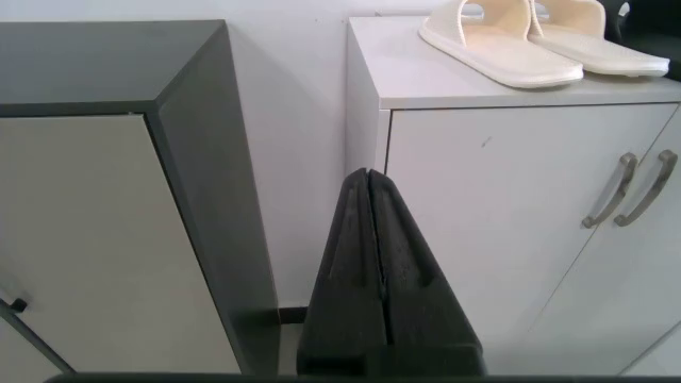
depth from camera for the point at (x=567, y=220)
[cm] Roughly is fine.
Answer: 39 cm
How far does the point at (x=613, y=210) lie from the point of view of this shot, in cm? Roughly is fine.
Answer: 37 cm
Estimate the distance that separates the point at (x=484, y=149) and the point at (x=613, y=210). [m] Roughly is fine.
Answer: 0.17 m
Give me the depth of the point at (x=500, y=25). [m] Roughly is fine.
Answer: 0.42 m
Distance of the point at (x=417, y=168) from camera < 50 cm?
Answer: yes
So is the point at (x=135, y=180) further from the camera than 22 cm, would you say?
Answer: yes
